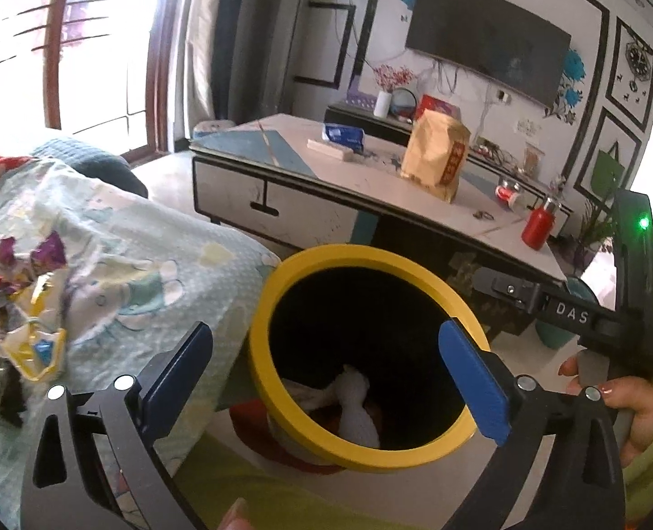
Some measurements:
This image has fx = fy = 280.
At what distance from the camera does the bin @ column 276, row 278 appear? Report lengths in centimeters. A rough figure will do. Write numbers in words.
Twenty-nine centimetres
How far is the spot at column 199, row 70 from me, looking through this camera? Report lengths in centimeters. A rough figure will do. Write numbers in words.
One hundred thirty-seven centimetres
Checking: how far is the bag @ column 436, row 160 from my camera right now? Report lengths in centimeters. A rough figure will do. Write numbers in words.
Seventy-four centimetres
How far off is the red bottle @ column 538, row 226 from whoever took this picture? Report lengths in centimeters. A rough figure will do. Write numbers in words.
Sixty-eight centimetres
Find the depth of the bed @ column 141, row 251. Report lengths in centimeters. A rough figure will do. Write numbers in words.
Twenty-one centimetres
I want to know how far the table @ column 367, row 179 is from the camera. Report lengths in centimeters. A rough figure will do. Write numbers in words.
Eighty centimetres
